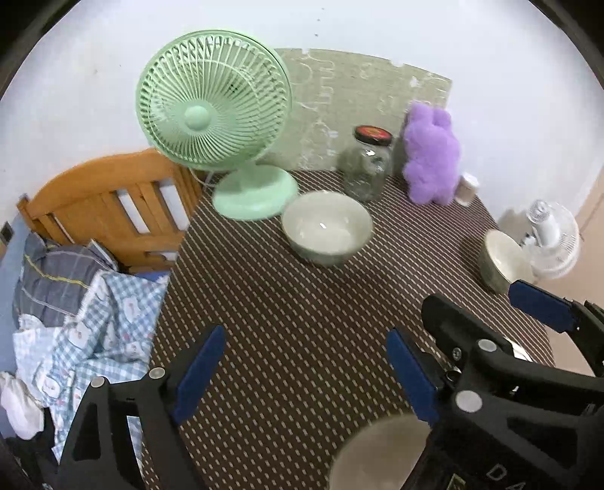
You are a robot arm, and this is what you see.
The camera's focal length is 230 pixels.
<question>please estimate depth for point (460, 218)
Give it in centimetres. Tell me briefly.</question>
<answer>Its depth is about 43.2 centimetres.</answer>
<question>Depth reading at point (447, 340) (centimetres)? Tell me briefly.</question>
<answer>7.2 centimetres, roughly.</answer>
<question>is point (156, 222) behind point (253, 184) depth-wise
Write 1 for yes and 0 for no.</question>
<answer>1</answer>
